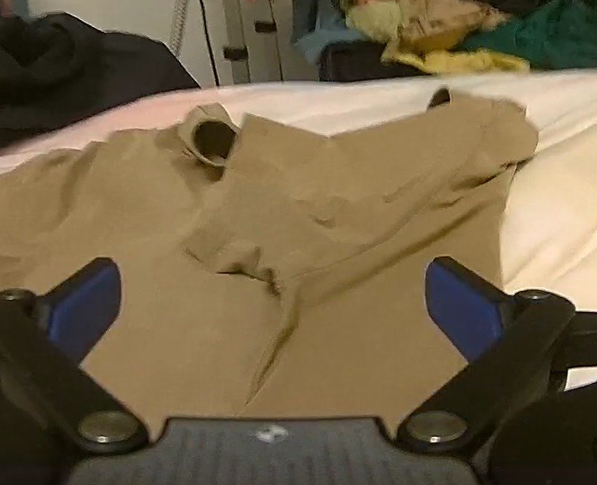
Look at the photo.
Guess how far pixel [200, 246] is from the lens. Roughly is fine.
34 cm
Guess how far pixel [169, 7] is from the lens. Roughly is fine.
151 cm
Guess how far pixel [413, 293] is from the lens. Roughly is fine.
29 cm
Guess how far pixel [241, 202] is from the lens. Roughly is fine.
36 cm
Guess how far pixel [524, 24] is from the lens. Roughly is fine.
98 cm
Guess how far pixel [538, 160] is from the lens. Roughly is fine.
41 cm
